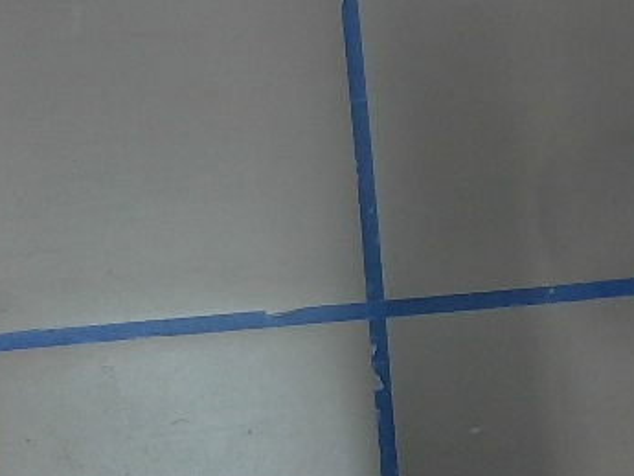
The distance between the lens and pixel (15,173) is 49 cm.
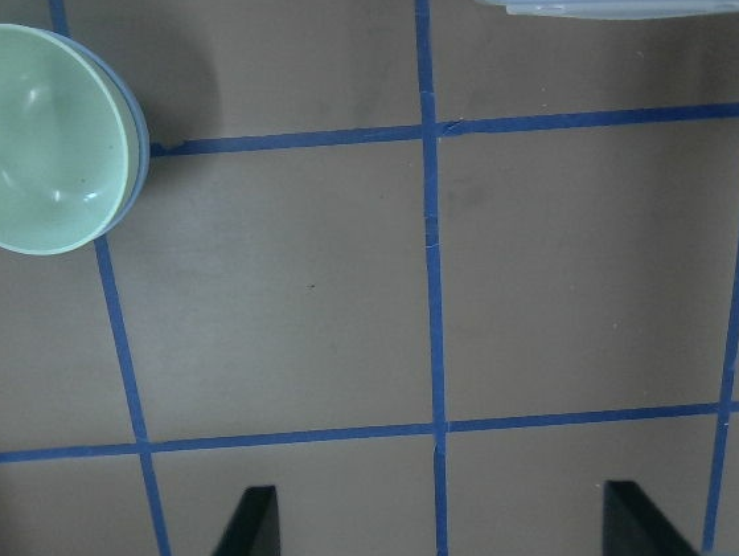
The distance between the lens and pixel (499,425) is 50 cm.
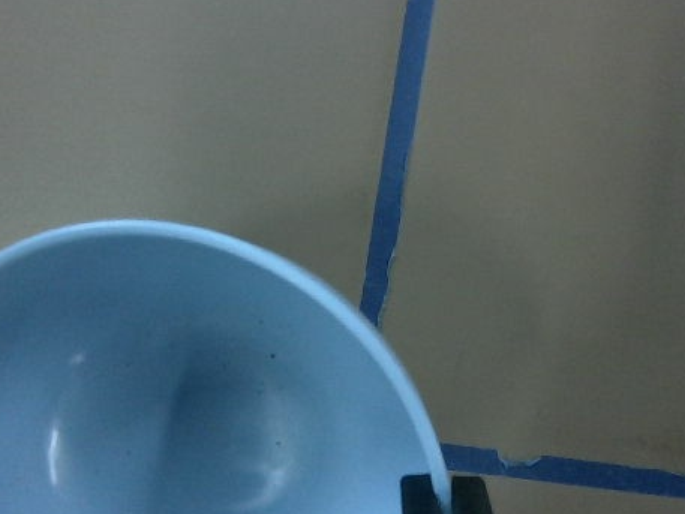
The distance between the lens and pixel (104,421) is 21 cm.
